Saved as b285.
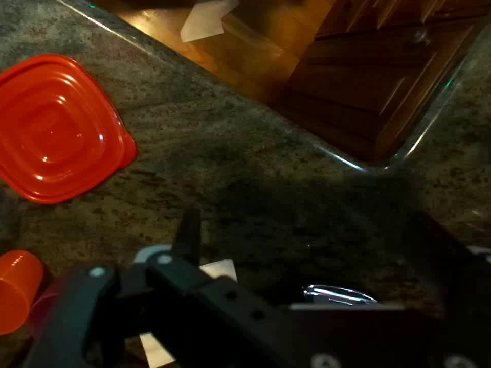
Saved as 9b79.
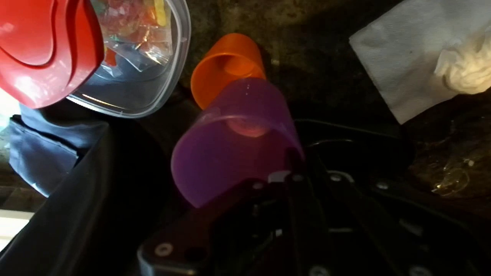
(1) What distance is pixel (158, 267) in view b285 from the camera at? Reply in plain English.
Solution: I'd estimate 10.9 cm.
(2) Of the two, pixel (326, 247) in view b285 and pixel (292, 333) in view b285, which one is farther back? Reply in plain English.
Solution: Pixel (326, 247) in view b285 is further away.
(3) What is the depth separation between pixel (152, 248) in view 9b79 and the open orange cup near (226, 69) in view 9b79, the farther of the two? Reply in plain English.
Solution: Approximately 24.4 cm.
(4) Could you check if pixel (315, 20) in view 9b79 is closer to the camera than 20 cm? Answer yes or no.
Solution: no
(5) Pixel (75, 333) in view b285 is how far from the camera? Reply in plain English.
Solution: It's 8.2 cm away.
